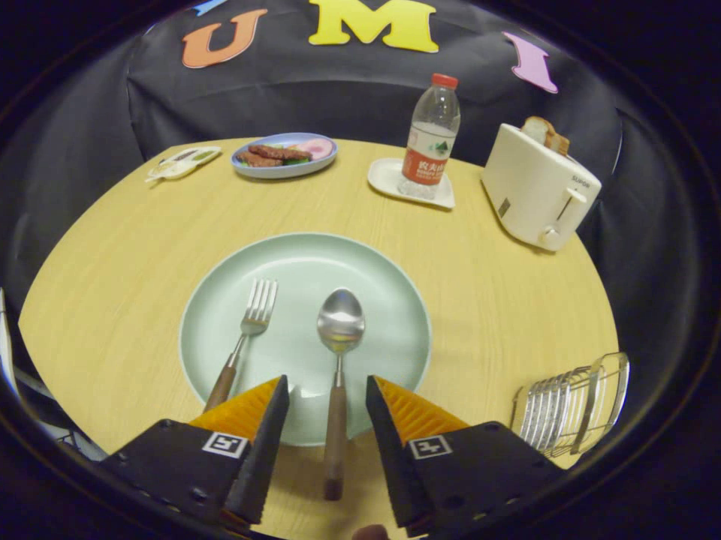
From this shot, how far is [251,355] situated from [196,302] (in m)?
0.070

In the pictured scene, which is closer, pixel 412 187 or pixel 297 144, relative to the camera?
pixel 412 187

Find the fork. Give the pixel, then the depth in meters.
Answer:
(245, 334), 0.171 meters

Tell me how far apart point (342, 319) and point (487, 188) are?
1.283 ft

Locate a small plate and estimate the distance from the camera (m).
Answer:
[285, 155], 0.363 m

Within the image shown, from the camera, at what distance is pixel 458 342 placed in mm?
201

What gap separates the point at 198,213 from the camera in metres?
0.293

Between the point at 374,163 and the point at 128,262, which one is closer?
the point at 128,262

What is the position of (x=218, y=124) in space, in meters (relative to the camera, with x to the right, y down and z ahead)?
(-0.429, -0.540, 0.527)

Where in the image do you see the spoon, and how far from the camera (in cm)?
(338, 352), 17.7 cm

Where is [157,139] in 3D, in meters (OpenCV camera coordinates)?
(-0.747, -0.589, 0.521)

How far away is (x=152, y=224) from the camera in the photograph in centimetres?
26.8

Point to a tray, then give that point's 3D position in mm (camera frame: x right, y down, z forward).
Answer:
(392, 183), at (56, -166, 379)

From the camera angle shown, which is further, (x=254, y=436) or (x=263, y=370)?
(x=263, y=370)

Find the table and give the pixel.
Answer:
(132, 247)

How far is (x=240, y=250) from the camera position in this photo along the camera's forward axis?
0.671 feet

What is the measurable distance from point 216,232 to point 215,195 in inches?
4.53

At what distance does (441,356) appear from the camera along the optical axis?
7.48 inches

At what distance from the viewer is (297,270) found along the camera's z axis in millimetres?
229

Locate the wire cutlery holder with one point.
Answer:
(572,405)

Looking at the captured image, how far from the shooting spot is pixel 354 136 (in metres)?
0.580

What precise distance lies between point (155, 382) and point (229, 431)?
149mm

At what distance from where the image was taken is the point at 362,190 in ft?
1.177
